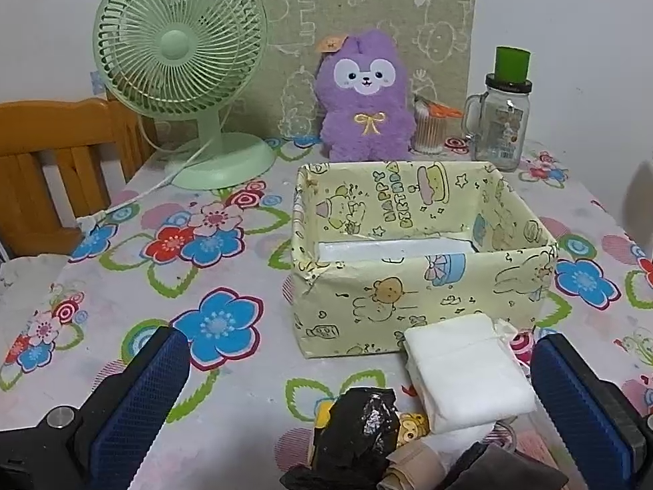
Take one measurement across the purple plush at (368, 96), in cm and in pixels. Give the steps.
Real span ≈ 13.4 cm
Endpoints: (319, 103), (408, 92)
Span in pixels = √((408 - 319)² + (103 - 92)²) = 90 px
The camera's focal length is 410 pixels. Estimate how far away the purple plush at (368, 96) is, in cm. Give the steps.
Distance = focal length · real span / span in pixels = 410 · 13.4 / 90 = 61.0 cm
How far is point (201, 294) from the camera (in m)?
0.371
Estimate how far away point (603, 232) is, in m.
0.471
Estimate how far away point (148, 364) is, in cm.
8.3
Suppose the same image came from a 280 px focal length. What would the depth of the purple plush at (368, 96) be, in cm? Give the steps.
Distance = focal length · real span / span in pixels = 280 · 13.4 / 90 = 41.7 cm
